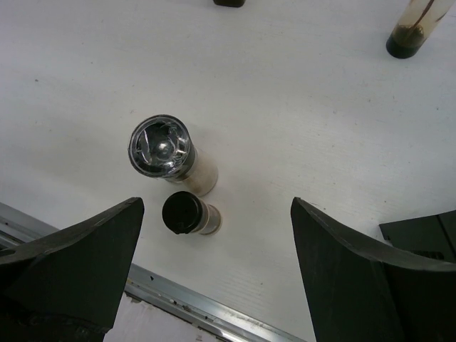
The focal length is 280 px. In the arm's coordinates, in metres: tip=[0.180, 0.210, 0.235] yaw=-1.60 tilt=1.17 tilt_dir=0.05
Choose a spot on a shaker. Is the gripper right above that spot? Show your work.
Shaker: at (167, 153)
Where the gripper would land: (257, 233)
Gap right in the picture ≈ -0.069 m
Gap up in the picture ≈ 0.065 m
Picture right, in the arm's axes = (cos(yaw), sin(yaw)) = (cos(-1.60), sin(-1.60)) = (-0.029, -1.000)
Picture up, in the arm's axes = (-sin(yaw), cos(yaw)) = (1.000, -0.029)
Move = gap right · picture right + gap up · picture up = -0.069 · (-0.029, -1.000) + 0.065 · (1.000, -0.029) = (0.067, 0.067) m
Target = tip + move = (0.180, 0.210) + (0.067, 0.067) = (0.247, 0.277) m
Length of the move = √(0.067² + 0.067²) = 0.095 m
Lined up (within 0.02 m)? 0.095 ≥ 0.02, so no
